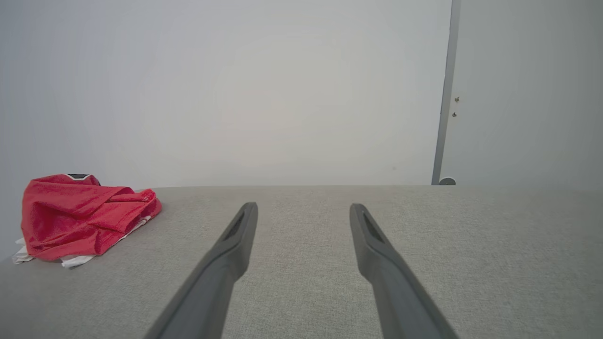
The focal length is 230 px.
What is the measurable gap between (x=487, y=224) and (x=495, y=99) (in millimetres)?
444

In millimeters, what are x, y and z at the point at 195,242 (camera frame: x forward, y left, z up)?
(338, 156, -80)

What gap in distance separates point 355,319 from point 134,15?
2.850 feet

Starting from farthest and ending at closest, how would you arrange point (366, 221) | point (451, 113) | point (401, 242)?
point (451, 113), point (401, 242), point (366, 221)

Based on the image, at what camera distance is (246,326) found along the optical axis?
0.22m

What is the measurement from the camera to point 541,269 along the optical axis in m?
0.23

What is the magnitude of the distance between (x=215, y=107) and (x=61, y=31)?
1.821 ft

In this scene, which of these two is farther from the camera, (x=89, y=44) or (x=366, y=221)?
(x=89, y=44)

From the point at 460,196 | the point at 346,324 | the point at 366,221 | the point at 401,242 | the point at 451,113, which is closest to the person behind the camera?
the point at 366,221

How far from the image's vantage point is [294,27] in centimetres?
53.7

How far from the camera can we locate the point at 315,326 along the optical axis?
0.21 meters

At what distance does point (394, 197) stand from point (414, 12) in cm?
39.8

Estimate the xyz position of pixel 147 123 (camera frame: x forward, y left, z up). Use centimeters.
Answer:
(75.8, 51.2, 21.5)

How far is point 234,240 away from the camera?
0.270ft

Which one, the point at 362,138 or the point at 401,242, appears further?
the point at 362,138

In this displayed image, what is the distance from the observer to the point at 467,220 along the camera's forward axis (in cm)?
30.9

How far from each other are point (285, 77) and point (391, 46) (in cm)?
25.6

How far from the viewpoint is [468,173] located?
0.66m

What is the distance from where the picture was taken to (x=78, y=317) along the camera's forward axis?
25.2 centimetres

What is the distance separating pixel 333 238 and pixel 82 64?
966 mm

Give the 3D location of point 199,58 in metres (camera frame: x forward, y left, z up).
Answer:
(0.621, 0.276, 0.351)

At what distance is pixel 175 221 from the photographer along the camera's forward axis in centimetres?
40.4

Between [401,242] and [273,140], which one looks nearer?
[401,242]
